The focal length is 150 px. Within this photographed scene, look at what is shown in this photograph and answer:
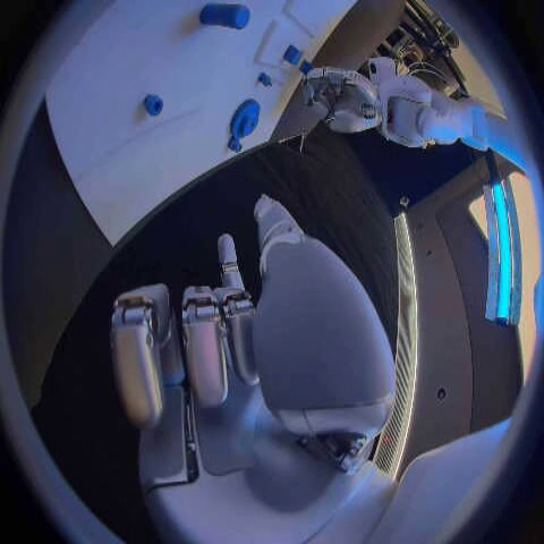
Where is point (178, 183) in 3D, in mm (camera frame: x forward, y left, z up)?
(198, 136, 109)

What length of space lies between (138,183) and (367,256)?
1.399 meters

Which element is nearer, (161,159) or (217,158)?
(161,159)

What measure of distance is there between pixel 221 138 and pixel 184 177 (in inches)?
3.08

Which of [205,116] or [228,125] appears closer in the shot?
[205,116]

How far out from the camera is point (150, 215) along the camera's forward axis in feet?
0.609

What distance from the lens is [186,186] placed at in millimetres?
221

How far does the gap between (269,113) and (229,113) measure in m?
0.127

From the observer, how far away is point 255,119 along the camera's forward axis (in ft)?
0.694

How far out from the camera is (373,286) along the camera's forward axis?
1.080m

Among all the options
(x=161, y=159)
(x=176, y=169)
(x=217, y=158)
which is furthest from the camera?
(x=217, y=158)

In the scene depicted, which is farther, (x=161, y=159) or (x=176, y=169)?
(x=176, y=169)

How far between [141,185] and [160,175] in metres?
0.029

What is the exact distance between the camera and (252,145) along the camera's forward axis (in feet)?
1.022

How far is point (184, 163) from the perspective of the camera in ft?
0.592

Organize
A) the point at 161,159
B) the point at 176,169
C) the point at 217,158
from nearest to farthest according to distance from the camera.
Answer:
the point at 161,159
the point at 176,169
the point at 217,158

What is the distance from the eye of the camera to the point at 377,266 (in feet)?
3.815

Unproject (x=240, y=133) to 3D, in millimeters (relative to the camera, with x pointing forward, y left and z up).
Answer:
(215, 44, 185)

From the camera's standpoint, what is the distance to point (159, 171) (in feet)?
0.487

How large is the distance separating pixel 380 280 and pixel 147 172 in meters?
1.527

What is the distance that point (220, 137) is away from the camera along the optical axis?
0.203m

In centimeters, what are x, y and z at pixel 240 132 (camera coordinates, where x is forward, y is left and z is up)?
(21.3, 4.4, 18.6)

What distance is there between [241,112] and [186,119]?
92 millimetres
